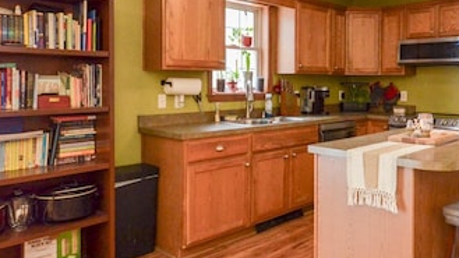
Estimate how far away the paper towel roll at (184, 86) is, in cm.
353.9
